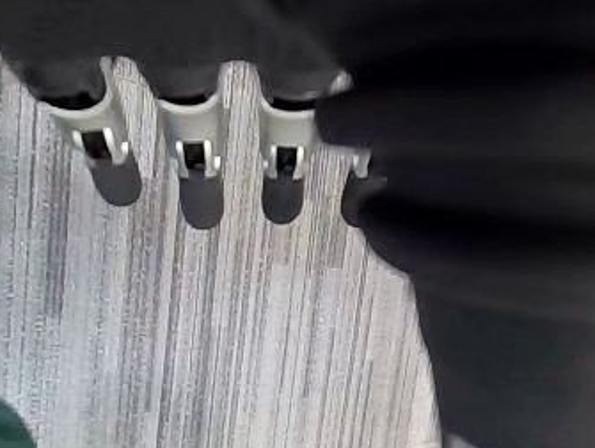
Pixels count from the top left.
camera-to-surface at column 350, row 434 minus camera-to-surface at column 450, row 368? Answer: ~34.9 inches.
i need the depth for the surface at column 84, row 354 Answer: ~25.1 inches.
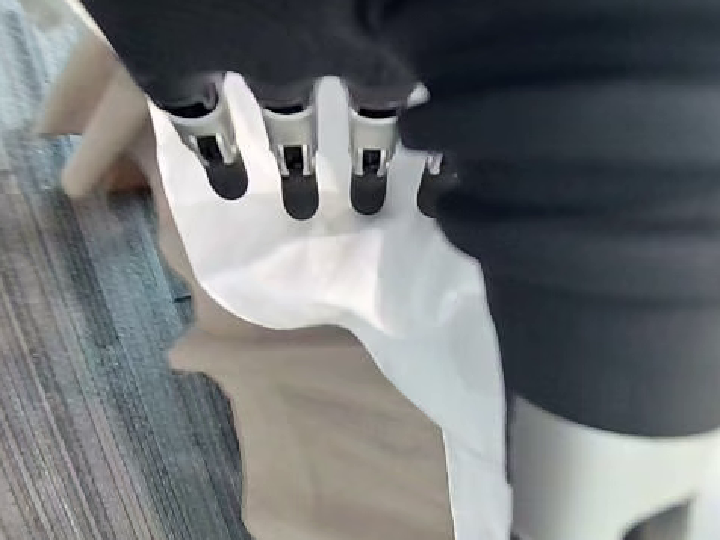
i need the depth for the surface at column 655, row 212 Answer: ~1.9 inches.
